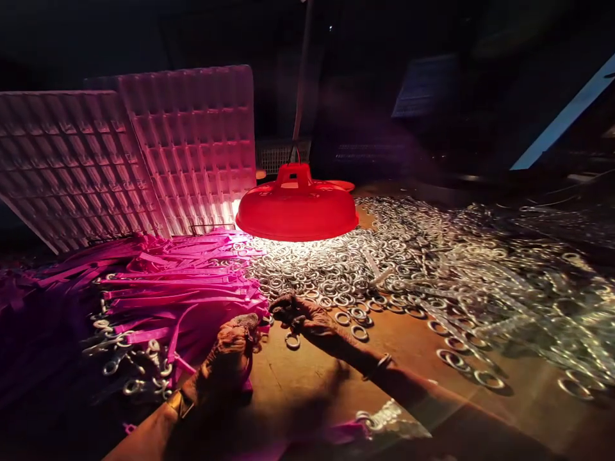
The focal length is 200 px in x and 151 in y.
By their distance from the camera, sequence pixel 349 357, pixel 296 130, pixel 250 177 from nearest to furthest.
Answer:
pixel 349 357, pixel 296 130, pixel 250 177

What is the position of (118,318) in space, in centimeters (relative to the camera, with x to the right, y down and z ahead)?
(-33.9, 22.3, 28.1)

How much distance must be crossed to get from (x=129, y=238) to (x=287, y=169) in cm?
55.8

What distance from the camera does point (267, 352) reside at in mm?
364

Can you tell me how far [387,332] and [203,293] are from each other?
0.366m

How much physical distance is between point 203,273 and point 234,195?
0.312 meters

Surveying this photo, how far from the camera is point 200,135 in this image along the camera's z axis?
42.8 centimetres

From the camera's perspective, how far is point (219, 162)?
0.483 metres

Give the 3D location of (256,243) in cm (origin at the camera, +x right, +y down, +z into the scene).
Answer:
(-14.6, 5.3, 58.6)

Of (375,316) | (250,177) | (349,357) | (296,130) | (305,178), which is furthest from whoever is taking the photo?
(250,177)

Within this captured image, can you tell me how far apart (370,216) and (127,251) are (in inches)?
34.63

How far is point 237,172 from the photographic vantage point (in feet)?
1.722

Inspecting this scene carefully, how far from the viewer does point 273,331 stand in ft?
1.297

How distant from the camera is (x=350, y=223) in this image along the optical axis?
17.39 inches

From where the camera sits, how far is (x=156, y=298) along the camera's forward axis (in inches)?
12.71

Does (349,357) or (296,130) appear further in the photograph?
(296,130)

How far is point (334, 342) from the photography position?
29.6 centimetres

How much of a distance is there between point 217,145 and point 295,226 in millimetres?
348

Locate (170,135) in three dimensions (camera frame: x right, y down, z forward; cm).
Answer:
(-31.4, -30.7, 39.9)

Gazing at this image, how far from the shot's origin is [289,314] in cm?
32.1

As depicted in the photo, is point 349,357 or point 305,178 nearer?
point 349,357

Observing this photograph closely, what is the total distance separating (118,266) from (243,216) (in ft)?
1.482

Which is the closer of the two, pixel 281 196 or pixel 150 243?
pixel 281 196
